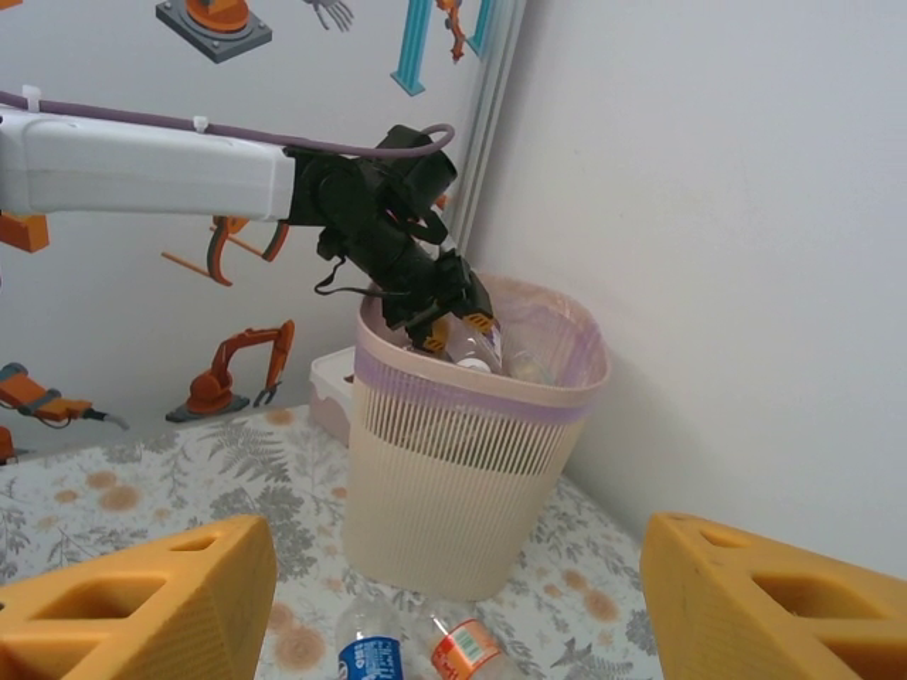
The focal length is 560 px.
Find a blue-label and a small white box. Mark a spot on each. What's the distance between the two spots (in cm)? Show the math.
Blue-label: pixel (373, 658), depth: about 47.7 cm
Small white box: pixel (332, 371), depth: about 81.4 cm
Offset in the image plane: about 25.1 cm
Depth offset = 81.4 - 47.7 = 33.7 cm
Total distance = sqrt(offset in the image plane^2 + depth offset^2) = sqrt(25.1^2 + 33.7^2) = 42.0 cm
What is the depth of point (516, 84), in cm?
90.2
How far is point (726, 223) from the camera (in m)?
0.67
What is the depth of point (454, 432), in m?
0.51
